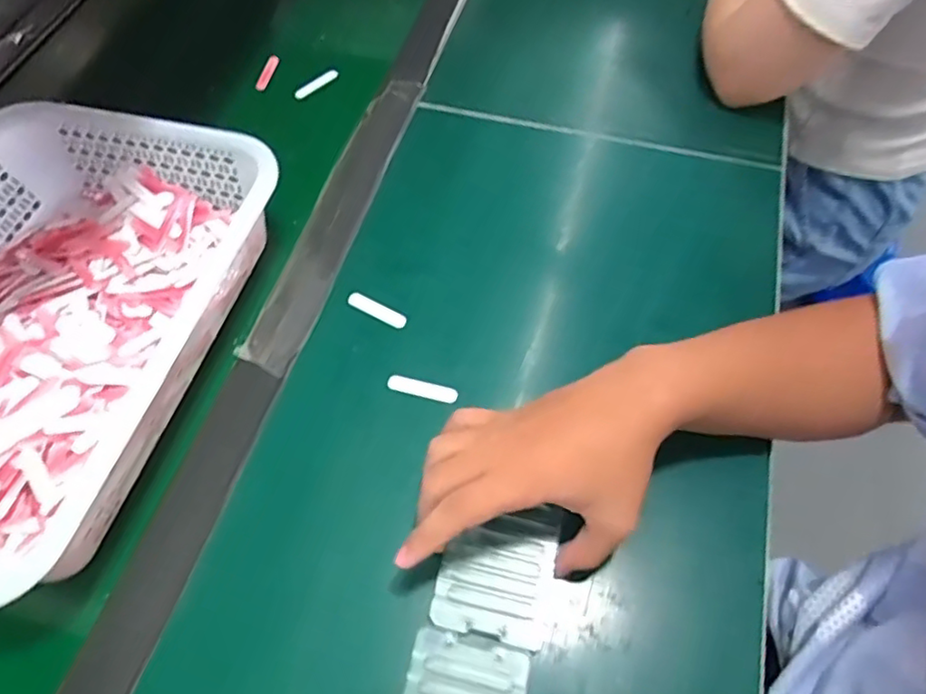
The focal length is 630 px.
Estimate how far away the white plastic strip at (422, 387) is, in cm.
46.1
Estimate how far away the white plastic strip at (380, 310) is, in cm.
49.7
